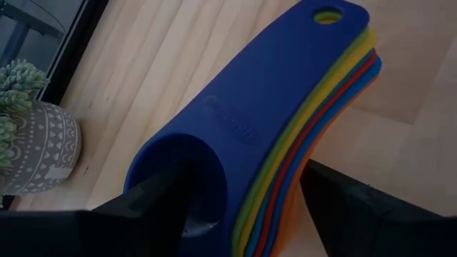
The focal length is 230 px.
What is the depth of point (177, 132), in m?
0.093
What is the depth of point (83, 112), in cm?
26.1
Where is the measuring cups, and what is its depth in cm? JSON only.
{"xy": [286, 107], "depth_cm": 7.9}
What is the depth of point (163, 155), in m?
0.103
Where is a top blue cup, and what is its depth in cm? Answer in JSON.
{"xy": [190, 171], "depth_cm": 9.5}
